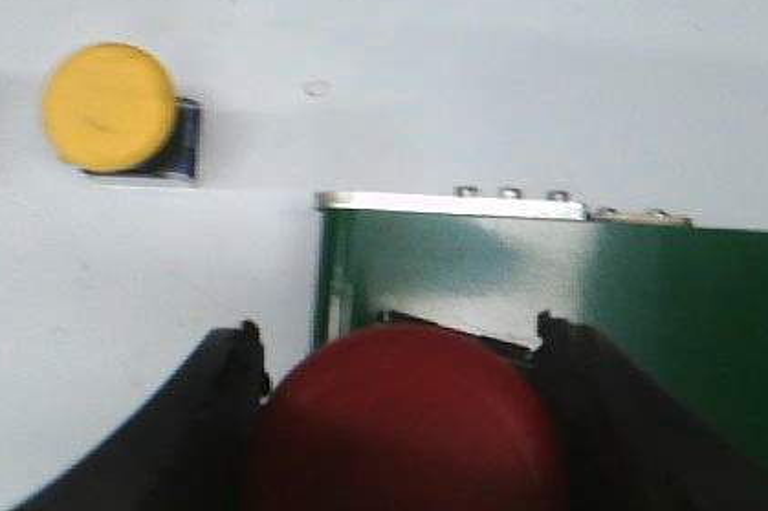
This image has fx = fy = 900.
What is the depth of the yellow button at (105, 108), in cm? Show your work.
Real size ≈ 3.7 cm
Endpoints: (46, 129), (171, 87)
Size in pixels = √((171 − 46)² + (129 − 87)²) = 132 px
Depth = focal length × real size ÷ size in pixels = 900 × 3.7 ÷ 132 = 25.2 cm
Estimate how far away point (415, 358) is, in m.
0.11
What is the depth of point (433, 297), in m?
0.26
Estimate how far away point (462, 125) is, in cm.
34.0
